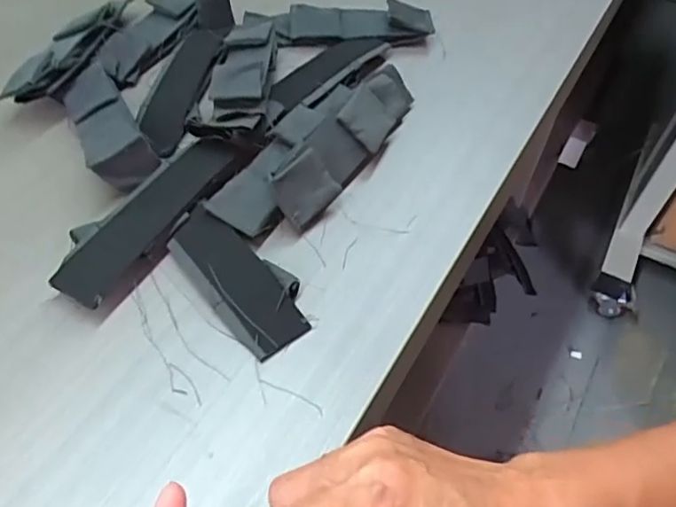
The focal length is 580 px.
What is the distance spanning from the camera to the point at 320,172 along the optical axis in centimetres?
45.9

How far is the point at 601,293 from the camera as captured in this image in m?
1.215

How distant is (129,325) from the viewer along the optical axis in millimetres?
399

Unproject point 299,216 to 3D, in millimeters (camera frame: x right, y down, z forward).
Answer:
(-30, -28, 450)

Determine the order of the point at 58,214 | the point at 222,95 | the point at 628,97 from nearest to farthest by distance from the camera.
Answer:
the point at 222,95, the point at 58,214, the point at 628,97

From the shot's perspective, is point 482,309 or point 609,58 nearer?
point 482,309

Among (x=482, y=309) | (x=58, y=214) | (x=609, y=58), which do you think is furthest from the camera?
(x=609, y=58)

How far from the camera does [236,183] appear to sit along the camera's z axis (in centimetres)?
44.9

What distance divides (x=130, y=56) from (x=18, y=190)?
6.50 inches

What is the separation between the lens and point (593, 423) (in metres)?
1.103

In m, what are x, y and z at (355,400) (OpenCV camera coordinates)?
(0.011, 0.094, 0.374)

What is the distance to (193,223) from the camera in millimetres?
436

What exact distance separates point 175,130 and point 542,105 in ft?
3.773

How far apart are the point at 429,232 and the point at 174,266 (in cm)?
19.8

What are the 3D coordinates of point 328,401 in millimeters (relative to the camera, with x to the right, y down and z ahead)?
(-6, 95, 372)

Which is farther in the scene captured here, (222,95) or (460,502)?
(222,95)

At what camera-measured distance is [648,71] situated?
1.255 m

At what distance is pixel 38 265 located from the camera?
1.355 ft

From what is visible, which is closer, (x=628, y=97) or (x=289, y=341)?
(x=289, y=341)

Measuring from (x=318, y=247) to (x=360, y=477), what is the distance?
0.226 metres

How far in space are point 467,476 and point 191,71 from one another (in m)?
0.444

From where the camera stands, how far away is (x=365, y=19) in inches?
23.61

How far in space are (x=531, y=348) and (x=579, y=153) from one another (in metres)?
0.463
